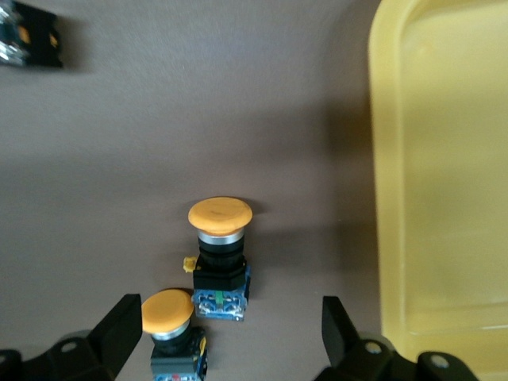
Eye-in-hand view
Operator: need to line the fingers up with the yellow-capped button at pixel column 168, row 309, which way, left or right? Return JSON.
Robot: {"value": "left"}
Operator: how far is the yellow tray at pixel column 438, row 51 off the gripper centerline, left or right? (in cm) Return JSON. Use signs: + is right.
Robot: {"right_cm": 11.1}
Operator: Report the yellow tray's offset above or below the gripper's aim line in the tool frame. (in cm) Return JSON. Count up as positive.
Robot: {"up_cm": 13.5}
